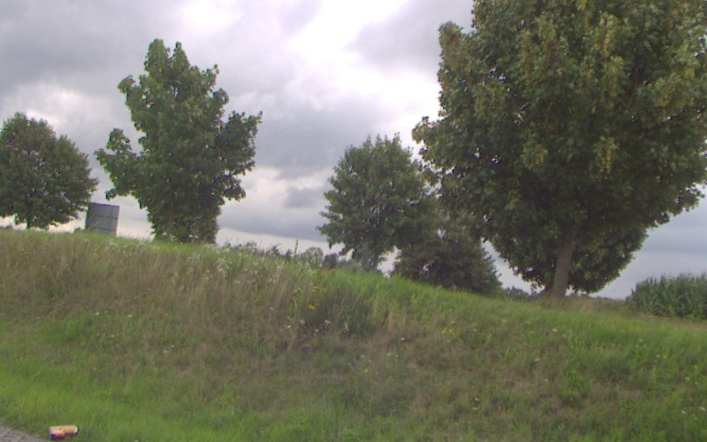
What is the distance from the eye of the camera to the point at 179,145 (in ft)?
65.3

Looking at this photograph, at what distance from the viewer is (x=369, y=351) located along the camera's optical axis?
351 inches

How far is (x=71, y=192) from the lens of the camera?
61691 millimetres

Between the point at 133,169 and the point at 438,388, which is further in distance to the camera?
the point at 133,169

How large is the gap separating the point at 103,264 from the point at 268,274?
10.6ft

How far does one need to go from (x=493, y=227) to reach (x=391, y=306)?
33.1 ft

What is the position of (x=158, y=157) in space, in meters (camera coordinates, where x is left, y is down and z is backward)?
(5.31, -1.64, -20.76)

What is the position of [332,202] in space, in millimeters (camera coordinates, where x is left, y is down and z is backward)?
(1185, -931, -43031)

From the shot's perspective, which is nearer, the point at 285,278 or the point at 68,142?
the point at 285,278

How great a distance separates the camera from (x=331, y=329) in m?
9.47

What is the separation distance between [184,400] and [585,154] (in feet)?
36.4

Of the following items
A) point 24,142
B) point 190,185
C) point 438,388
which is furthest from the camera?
point 24,142

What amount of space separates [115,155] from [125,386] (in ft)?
42.7

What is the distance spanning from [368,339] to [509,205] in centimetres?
921

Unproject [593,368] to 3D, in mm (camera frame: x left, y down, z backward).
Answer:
(-2390, 1415, -7558)

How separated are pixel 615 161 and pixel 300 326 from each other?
30.6 ft

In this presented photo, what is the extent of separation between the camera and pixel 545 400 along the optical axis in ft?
24.0

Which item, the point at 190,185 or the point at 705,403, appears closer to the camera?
the point at 705,403

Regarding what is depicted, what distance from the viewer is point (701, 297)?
25.6 m

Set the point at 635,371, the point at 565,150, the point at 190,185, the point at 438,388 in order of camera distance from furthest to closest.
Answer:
the point at 190,185 > the point at 565,150 > the point at 438,388 > the point at 635,371

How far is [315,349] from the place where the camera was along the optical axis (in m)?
9.27

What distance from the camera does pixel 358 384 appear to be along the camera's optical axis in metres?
8.25

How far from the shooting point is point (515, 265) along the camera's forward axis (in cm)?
3822
